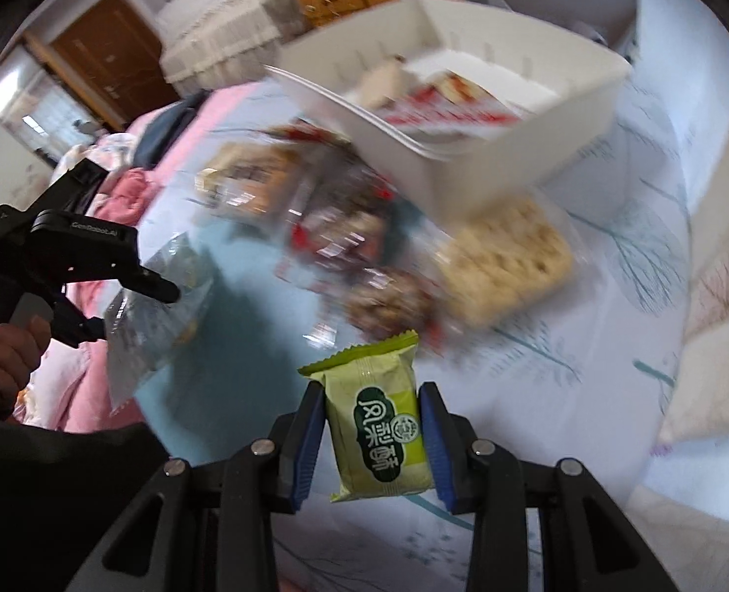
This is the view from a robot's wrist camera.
Tell me by how much the white bin at [519, 134] is farther from the camera than the small green snack pack at [378, 425].
2 cm farther.
Tell me by how much the surface at [397, 97] is farther from the camera than the surface at [542, 439].
11 cm farther.
Tell me by how much the surface at [580, 319] is farther from the camera than the surface at [183, 510].
11 cm farther.
Tell me by how much the surface at [202, 158] is farther from the camera than the surface at [512, 301].
23 cm farther.
how far the surface at [397, 97] from the tablecloth at [618, 247]
About 24 cm, straight-line.
How far apart, point to point, are the small green snack pack at [378, 425] and the white bin at [519, 134]?
~16 cm
At what distance from the camera does the tablecloth at [618, 247] appear?
It's 16 cm away.
Where along the depth axis is the surface at [514, 407], counting from the camera?
The depth is 15 cm.
